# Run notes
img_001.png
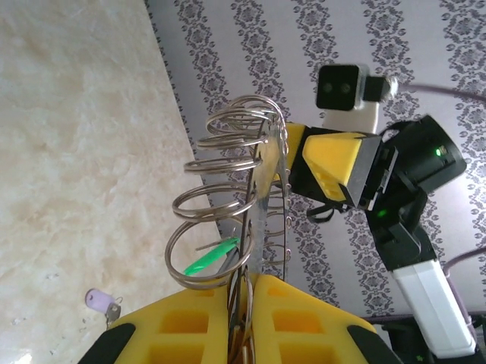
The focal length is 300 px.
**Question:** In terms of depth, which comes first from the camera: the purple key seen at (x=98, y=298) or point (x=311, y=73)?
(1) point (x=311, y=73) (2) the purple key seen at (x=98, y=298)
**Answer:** 2

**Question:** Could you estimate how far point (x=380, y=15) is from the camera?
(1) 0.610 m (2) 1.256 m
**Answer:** 1

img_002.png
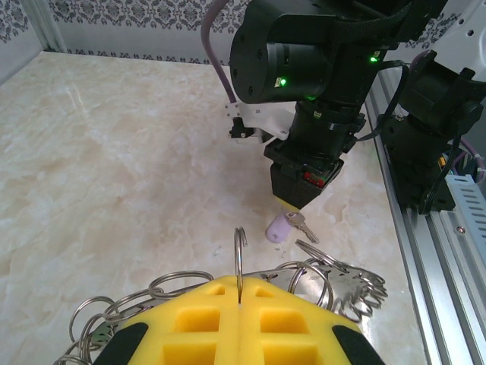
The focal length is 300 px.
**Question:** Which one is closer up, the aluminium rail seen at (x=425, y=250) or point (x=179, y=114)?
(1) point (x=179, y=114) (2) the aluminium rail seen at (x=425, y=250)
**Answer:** 2

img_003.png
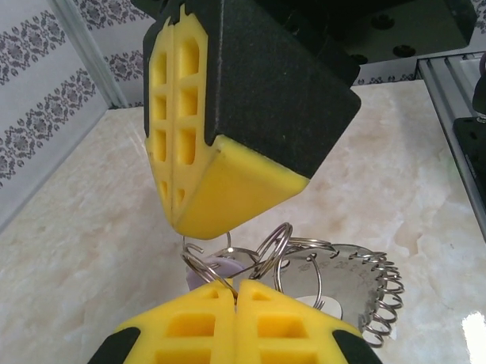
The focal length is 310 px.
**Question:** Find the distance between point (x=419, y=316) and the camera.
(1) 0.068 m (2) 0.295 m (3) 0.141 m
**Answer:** 2

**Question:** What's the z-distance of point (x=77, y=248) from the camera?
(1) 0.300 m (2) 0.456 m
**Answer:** 2

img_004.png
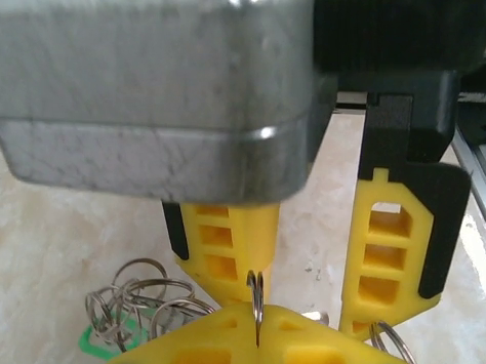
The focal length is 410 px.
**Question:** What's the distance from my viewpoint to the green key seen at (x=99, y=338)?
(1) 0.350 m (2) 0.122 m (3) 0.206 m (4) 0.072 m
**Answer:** 1

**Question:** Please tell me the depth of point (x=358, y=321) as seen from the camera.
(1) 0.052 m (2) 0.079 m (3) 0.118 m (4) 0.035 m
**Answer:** 3

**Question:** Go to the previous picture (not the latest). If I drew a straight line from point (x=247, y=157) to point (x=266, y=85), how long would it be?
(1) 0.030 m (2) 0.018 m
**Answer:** 2

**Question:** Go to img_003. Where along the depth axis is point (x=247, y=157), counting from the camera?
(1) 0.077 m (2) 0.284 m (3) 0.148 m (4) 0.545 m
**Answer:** 1

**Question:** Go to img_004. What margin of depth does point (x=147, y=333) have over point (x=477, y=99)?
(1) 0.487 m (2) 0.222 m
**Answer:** 2

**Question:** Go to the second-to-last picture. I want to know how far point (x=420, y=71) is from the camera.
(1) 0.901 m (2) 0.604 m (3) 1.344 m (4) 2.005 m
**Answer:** 2

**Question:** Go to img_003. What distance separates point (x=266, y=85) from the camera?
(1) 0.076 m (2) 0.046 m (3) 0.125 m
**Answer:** 1

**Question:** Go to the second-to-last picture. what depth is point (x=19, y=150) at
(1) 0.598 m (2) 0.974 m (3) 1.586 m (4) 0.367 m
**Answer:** 1

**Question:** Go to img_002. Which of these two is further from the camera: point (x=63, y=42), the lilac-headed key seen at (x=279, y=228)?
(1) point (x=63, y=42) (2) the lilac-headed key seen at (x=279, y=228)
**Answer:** 1

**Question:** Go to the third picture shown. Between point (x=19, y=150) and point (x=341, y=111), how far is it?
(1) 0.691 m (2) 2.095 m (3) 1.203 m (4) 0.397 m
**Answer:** 1

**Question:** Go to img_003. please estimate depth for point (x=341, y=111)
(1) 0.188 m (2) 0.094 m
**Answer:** 2

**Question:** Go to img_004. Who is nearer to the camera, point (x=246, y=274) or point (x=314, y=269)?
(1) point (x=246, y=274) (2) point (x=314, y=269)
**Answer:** 1

